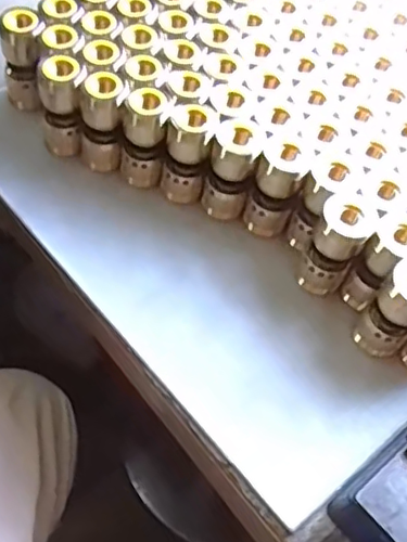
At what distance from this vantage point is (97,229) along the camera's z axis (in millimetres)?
579

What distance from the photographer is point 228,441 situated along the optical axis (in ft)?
1.61

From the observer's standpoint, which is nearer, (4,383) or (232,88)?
(232,88)

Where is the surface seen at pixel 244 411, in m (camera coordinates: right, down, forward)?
(0.031, 0.111, 0.501)

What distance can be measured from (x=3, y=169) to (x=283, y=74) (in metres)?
0.27

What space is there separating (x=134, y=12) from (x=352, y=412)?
1.356 feet

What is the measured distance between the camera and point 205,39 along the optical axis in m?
0.61

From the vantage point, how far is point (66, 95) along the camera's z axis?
561mm

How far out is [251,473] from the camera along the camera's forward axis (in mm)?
480

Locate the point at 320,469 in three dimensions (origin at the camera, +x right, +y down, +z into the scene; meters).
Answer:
(0.087, 0.151, 0.485)

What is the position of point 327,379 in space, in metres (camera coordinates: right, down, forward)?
(0.099, 0.089, 0.526)

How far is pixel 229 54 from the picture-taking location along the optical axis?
1.965 feet

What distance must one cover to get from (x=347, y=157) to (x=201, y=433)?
254 mm

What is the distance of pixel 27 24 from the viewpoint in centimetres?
58.2

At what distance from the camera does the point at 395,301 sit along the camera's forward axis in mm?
495

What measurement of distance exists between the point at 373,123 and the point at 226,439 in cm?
29.6

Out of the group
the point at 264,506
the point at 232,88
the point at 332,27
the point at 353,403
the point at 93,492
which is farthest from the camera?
the point at 93,492

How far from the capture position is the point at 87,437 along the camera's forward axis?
44.84 inches

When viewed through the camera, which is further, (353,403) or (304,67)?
(304,67)

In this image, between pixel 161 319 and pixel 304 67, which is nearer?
pixel 161 319

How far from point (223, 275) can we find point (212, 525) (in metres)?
0.72

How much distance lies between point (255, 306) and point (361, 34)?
0.948ft

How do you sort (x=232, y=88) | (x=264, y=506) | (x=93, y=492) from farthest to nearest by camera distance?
(x=93, y=492) → (x=232, y=88) → (x=264, y=506)
